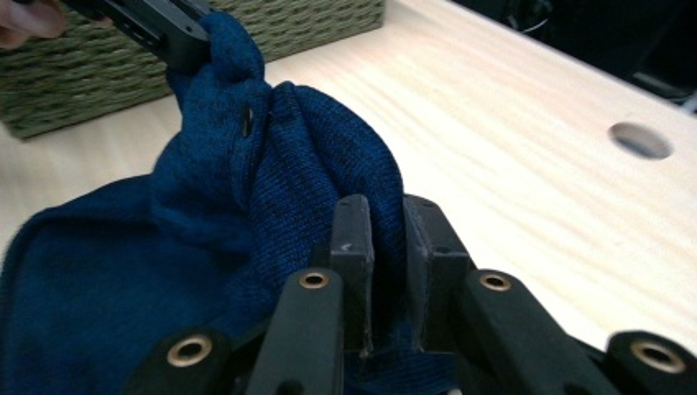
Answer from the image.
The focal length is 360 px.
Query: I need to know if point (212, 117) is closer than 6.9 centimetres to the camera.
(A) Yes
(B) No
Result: B
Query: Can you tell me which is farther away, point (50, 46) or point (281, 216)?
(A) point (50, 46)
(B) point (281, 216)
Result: A
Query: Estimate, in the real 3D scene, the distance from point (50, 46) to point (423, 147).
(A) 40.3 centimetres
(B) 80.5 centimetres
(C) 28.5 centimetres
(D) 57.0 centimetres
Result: C
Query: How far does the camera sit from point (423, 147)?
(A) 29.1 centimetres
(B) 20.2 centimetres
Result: A
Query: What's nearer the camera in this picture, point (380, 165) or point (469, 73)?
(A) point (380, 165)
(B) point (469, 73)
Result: A
